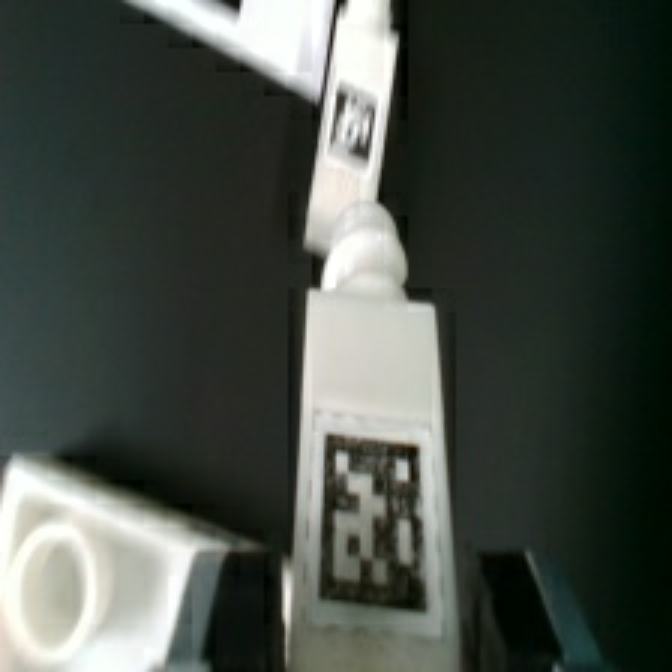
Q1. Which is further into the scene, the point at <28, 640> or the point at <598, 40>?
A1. Probably the point at <598, 40>.

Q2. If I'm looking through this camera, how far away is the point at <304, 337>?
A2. I'd say 24.0 centimeters.

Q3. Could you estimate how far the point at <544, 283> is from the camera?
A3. The point at <544, 283> sits about 26.3 centimeters away.

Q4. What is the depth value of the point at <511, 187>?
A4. It's about 26.5 centimeters away.

